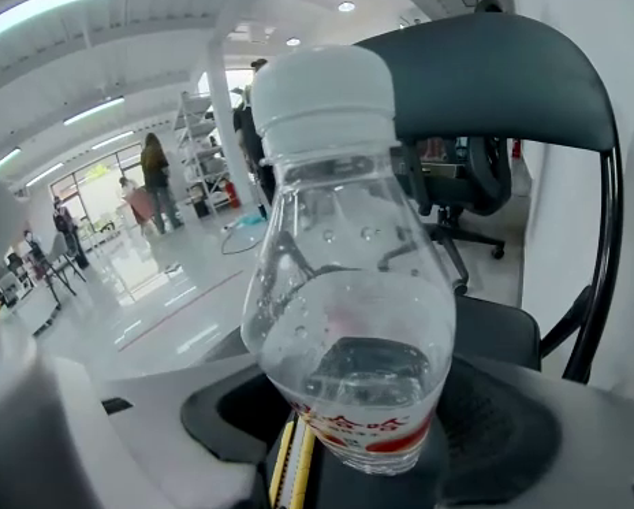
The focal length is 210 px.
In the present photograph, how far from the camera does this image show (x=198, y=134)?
9.827ft

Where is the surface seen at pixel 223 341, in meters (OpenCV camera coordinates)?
(-0.142, 0.127, 0.294)

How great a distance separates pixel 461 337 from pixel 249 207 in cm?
308.8

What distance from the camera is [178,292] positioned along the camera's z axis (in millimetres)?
1414

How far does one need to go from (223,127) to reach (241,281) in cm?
266.2

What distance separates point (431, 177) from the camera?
65.7 cm

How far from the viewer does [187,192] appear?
3.320 m

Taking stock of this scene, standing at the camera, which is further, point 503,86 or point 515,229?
point 515,229

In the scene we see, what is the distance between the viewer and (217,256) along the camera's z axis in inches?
69.04

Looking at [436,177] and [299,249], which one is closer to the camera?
[299,249]

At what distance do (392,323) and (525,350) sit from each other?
24.9 cm

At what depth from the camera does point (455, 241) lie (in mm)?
1030

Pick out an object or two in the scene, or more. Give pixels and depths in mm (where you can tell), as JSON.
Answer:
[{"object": "knife", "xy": [287, 494]}, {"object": "bottle", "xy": [346, 290], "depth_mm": 51}]

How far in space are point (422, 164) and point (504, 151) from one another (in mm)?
341

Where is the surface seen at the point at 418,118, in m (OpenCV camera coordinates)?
(0.109, -0.157, 0.188)

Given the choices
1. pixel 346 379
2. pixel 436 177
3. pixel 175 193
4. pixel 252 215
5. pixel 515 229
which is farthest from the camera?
pixel 175 193

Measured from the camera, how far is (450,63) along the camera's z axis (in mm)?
142

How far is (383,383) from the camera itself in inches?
1.86
